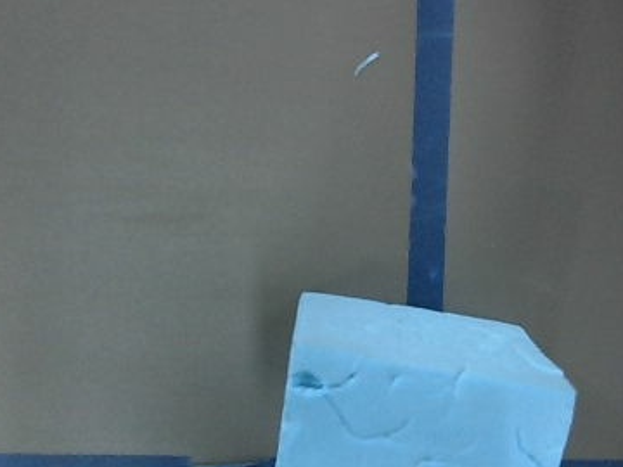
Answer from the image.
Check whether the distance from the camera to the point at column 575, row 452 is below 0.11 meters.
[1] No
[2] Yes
[1]

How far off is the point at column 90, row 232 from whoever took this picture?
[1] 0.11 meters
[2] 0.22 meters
[2]

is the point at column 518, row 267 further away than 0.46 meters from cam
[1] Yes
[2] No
[2]

